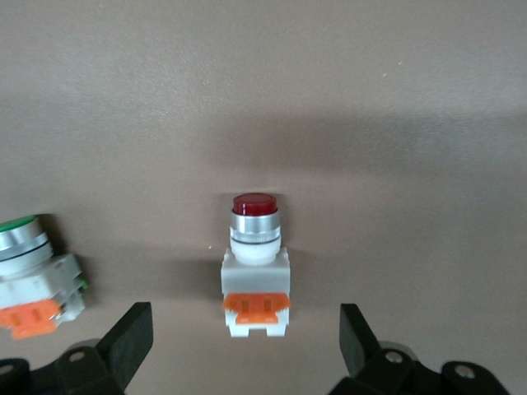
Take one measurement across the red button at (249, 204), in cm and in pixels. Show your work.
Actual size ≈ 2.2 cm
Edge pixels: (234, 204), (276, 204)
Apparent size = 276 - 234 = 42 px
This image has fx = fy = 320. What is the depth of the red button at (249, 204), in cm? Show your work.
Distance = focal length · actual size / apparent size = 320 · 2.2 / 42 = 16.8 cm
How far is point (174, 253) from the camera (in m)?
0.194
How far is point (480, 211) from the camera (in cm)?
19.2
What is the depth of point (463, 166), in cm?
18.4
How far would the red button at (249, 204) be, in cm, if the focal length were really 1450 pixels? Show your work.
Distance = focal length · actual size / apparent size = 1450 · 2.2 / 42 = 76.0 cm
